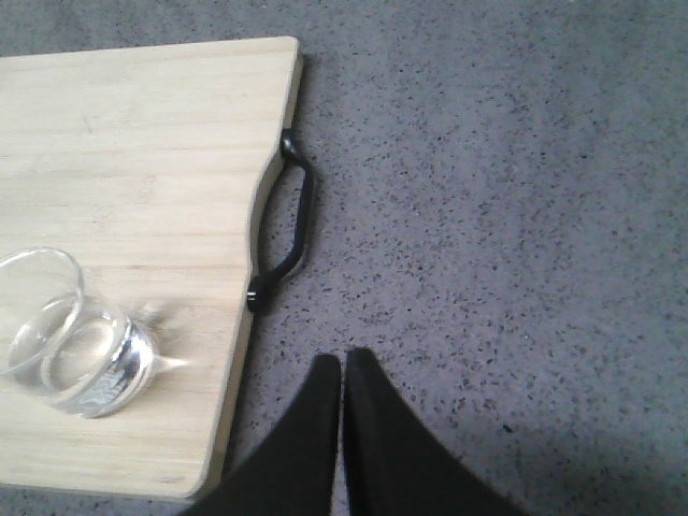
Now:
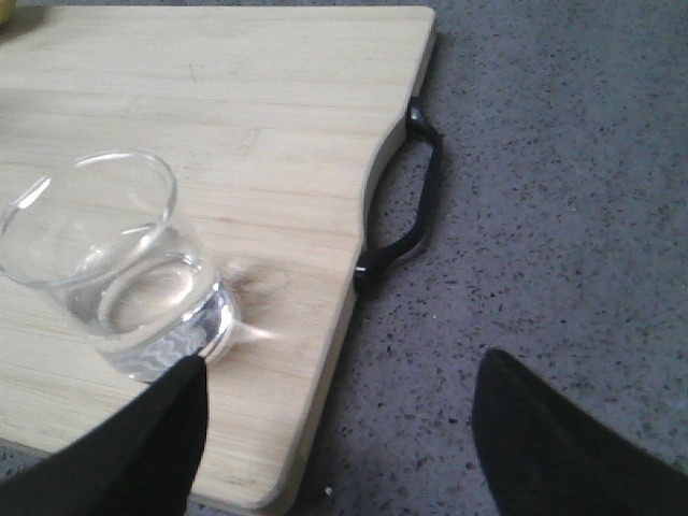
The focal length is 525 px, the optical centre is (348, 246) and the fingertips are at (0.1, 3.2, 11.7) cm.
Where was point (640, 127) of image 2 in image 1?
[468, 133]
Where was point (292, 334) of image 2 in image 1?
[201, 359]
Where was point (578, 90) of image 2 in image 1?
[421, 103]
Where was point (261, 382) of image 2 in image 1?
[180, 401]
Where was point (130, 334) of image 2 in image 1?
[70, 389]
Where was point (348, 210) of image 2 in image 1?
[237, 244]
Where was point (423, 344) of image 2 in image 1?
[307, 345]
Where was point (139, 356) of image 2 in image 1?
[79, 402]
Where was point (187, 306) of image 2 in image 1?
[111, 355]
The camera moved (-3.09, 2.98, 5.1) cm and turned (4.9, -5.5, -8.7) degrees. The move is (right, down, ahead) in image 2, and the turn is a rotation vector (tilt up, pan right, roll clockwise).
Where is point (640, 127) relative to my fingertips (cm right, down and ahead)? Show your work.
Same point in image 1: (468, 133)
Lens distortion: small
With the camera's turn undone = (468, 133) rotated by (-4.9, 5.5, 8.7) degrees = (533, 200)
Disparity in x = 533 − 640 = -107 px
Pixels from centre = 533 − 348 = 185 px
Depth = (focal length × move right − pixels from centre × move ahead) / disparity = (525 × (-3.09) − 185 × 5.1) / (-107) = (-1622.25 − 943.5) / (-107) = -2565.75 / (-107) = 24.0 cm
Right of the camera ≈ 13.2 cm
Down from the camera ≈ -5.4 cm
Offset = (right, down, depth) − fingertips = (13.2, -5.4, 24.0) − (0.1, 3.2, 11.7) = (13.1, -8.6, 12.3) cm
If I closed now, would that point be between the fingertips? no
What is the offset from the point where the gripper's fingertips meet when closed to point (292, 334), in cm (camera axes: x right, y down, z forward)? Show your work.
Same point in image 1: (201, 359)
Lens distortion: small
With the camera's turn undone = (201, 359) rotated by (-4.9, 5.5, 8.7) degrees = (233, 384)
Disparity in x = 233 − 292 = -59 px
Pixels from centre = 233 − 348 = -115 px
Depth = (focal length × move right − pixels from centre × move ahead) / disparity = (525 × (-3.09) − (-115) × 5.1) / (-59) = (-1622.25 − (-586.5)) / (-59) = -1035.75 / (-59) = 17.6 cm
Right of the camera = (x − centre x) × depth / focal length = (292 − 348) × 17.6 / 525 = -1.9 cm
Down from the camera = (y − centre y) × depth / focal length = (334 − 246) × 17.6 / 525 = 3.0 cm
Offset = (right, down, depth) − fingertips = (-1.9, 3.0, 17.6) − (0.1, 3.2, 11.7) = (-2.0, -0.2, 5.9) cm
If I closed now, would that point be between the fingertips? no
